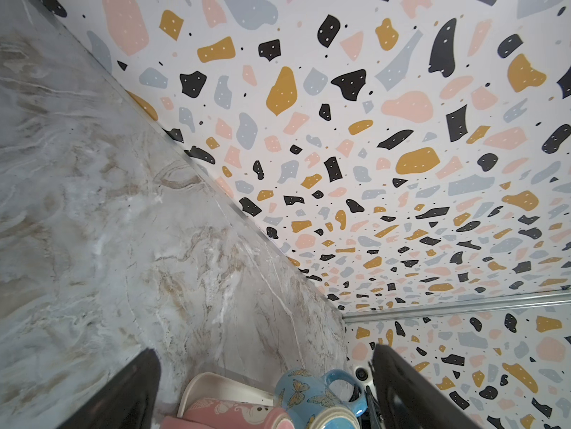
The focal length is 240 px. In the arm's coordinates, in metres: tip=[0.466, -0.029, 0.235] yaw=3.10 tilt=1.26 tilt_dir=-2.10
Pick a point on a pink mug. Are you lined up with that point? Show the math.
Pink mug: at (223, 414)
Where the gripper would land if lowered straight down: (42, 373)
Offset right in the picture ≈ 0.159 m
Offset up in the picture ≈ -0.037 m
Picture right, in the arm's axes = (cos(yaw), sin(yaw)) = (cos(3.10), sin(3.10)) = (-0.999, 0.042)
Picture up, in the arm's axes = (-sin(yaw), cos(yaw)) = (-0.042, -0.999)
Move = offset right * picture right + offset up * picture up = 0.159 * (-0.999, 0.042) + (-0.037) * (-0.042, -0.999) = (-0.157, 0.044) m
New position = tip + move = (0.466, -0.029) + (-0.157, 0.044) = (0.309, 0.015) m
Length of the move = sqrt((-0.157)^2 + 0.044^2) = 0.163 m
Lined up (within 0.02 m)? 0.163 >= 0.02, so no
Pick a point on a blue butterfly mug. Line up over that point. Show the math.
Blue butterfly mug: at (316, 408)
Where the gripper would land if lowered straight down: (42, 373)
Offset right in the picture ≈ 0.261 m
Offset up in the picture ≈ -0.037 m
Picture right, in the arm's axes = (cos(yaw), sin(yaw)) = (cos(3.10), sin(3.10)) = (-0.999, 0.042)
Picture up, in the arm's axes = (-sin(yaw), cos(yaw)) = (-0.042, -0.999)
Move = offset right * picture right + offset up * picture up = 0.261 * (-0.999, 0.042) + (-0.037) * (-0.042, -0.999) = (-0.259, 0.048) m
New position = tip + move = (0.466, -0.029) + (-0.259, 0.048) = (0.207, 0.019) m
Length of the move = sqrt((-0.259)^2 + 0.048^2) = 0.263 m
Already lined up (within 0.02 m)? 0.263 >= 0.02, so no
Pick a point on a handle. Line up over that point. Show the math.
Handle: at (349, 379)
Where the gripper would land if lowered straight down: (42, 373)
Offset right in the picture ≈ 0.360 m
Offset up in the picture ≈ -0.007 m
Picture right, in the arm's axes = (cos(yaw), sin(yaw)) = (cos(3.10), sin(3.10)) = (-0.999, 0.042)
Picture up, in the arm's axes = (-sin(yaw), cos(yaw)) = (-0.042, -0.999)
Move = offset right * picture right + offset up * picture up = 0.360 * (-0.999, 0.042) + (-0.007) * (-0.042, -0.999) = (-0.359, 0.022) m
New position = tip + move = (0.466, -0.029) + (-0.359, 0.022) = (0.107, -0.007) m
Length of the move = sqrt((-0.359)^2 + 0.022^2) = 0.360 m
Already lined up (within 0.02 m)? 0.360 >= 0.02, so no
